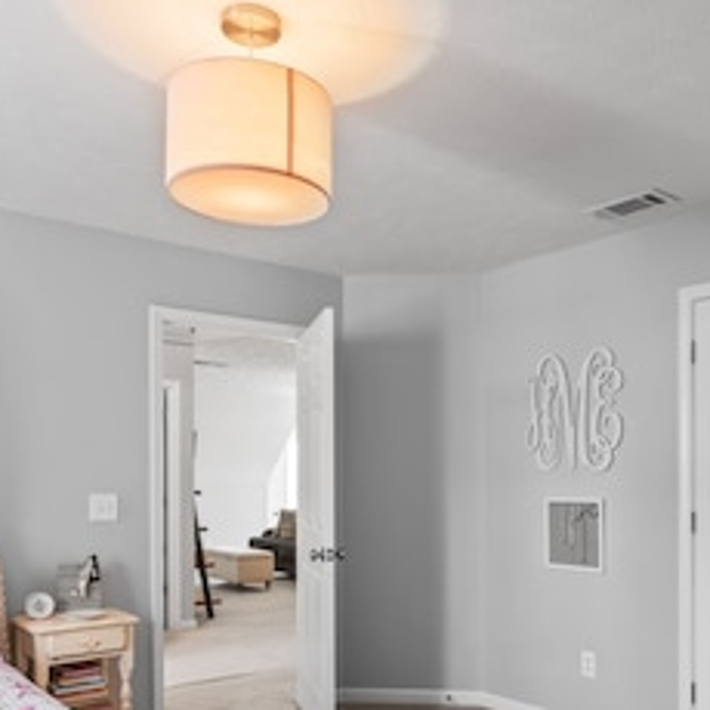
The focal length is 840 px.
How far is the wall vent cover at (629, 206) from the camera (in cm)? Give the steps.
Edges: (593, 217), (672, 193)
Physical size ≈ 36.3 cm
Size in pixels = √((672 - 593)² + (217 - 193)²) = 83 px
Distance from the camera = focal length × physical size / size in pixels = 840 × 36.3 / 83 = 367.4 cm
